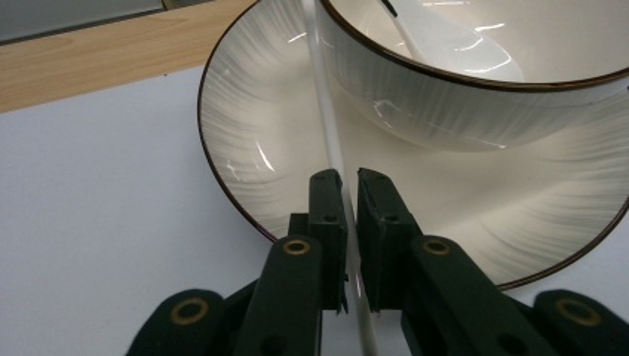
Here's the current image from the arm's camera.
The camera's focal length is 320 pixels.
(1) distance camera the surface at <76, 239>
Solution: Approximately 14.1 cm.
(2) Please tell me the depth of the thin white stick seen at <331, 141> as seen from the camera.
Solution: Approximately 14.7 cm.
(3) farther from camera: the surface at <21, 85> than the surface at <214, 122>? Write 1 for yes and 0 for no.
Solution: 1
